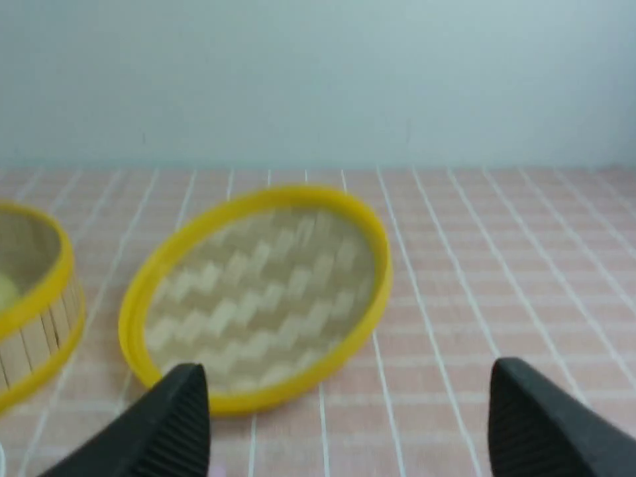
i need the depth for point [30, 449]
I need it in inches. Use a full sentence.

In this image, the depth of point [30, 449] is roughly 15.4 inches.

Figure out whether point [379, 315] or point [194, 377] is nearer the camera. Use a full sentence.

Of point [194, 377] and point [379, 315], nearest the camera position is point [194, 377].

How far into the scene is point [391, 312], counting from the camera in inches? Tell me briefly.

The camera sees point [391, 312] at a depth of 20.4 inches.

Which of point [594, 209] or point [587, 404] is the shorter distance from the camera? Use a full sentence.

Of point [594, 209] and point [587, 404], nearest the camera position is point [587, 404].

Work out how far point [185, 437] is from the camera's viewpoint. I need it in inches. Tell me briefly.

The scene depth at point [185, 437] is 4.0 inches.

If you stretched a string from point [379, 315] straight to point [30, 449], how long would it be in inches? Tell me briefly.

The distance from point [379, 315] to point [30, 449] is 9.7 inches.

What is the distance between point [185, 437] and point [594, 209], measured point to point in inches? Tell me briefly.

As the crow flies, point [185, 437] to point [594, 209] is 26.8 inches.

